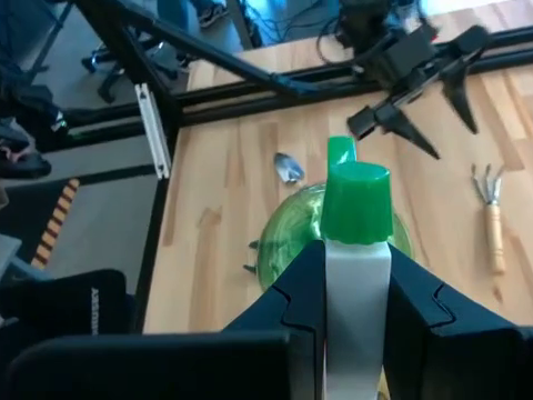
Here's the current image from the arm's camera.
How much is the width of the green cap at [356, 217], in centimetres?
roughly 1.6 centimetres

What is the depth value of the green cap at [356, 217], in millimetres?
82 millimetres from the camera.

